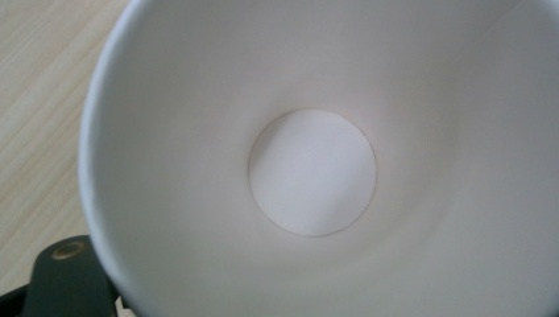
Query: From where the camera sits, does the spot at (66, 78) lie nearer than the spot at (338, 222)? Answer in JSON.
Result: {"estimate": false}
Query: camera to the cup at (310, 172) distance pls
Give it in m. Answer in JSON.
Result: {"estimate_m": 0.124}
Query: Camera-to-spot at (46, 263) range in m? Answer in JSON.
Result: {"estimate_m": 0.056}
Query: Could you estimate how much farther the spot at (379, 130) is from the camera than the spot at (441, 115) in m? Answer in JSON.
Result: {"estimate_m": 0.025}
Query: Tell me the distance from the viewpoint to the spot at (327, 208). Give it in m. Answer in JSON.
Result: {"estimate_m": 0.121}
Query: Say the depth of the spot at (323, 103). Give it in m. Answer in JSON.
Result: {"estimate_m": 0.121}
